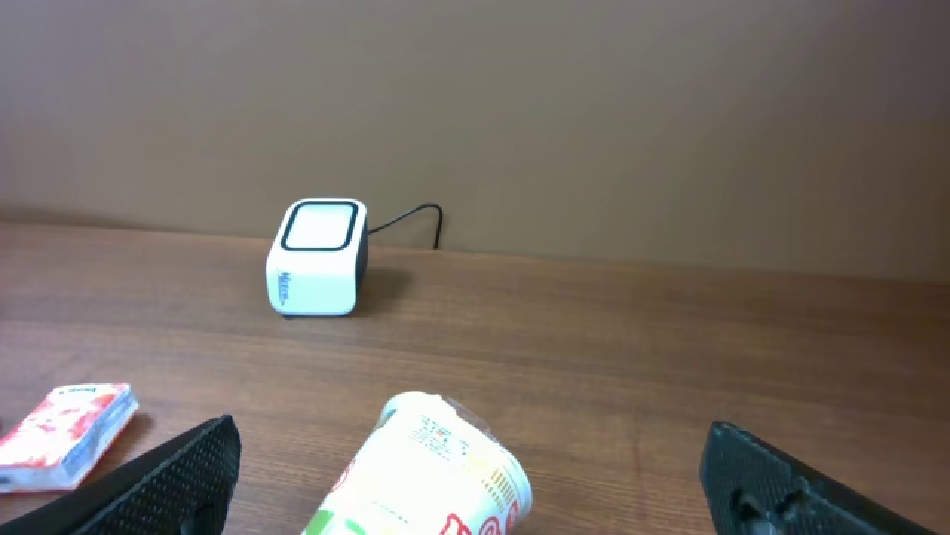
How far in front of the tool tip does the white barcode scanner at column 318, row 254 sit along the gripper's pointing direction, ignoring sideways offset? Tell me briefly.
14.6 in ahead.
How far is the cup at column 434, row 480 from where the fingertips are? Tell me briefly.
Distance is 5.4 in.
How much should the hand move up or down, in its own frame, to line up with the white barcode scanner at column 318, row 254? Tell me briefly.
Move 4.7 in down.
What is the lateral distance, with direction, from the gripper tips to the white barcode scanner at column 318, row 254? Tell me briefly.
Just about 6.1 in to the left.
